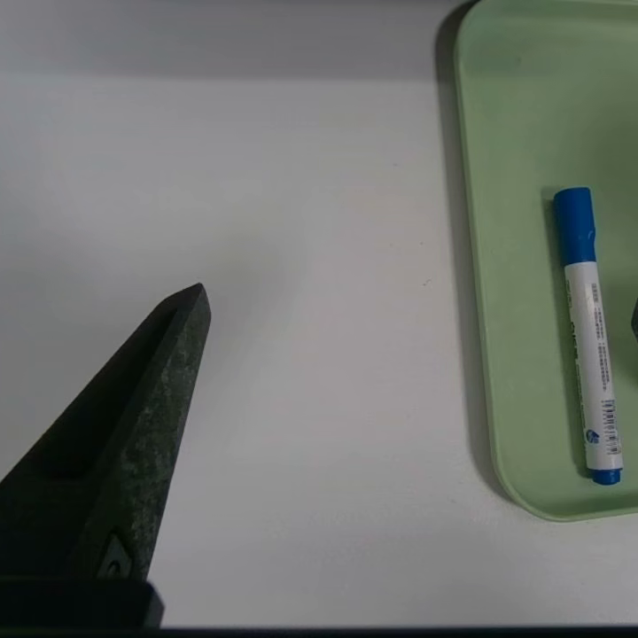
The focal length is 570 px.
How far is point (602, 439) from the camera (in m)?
0.267
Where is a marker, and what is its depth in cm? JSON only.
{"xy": [574, 198], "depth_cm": 28.2}
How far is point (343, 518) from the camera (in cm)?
25.8
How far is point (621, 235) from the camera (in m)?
0.302
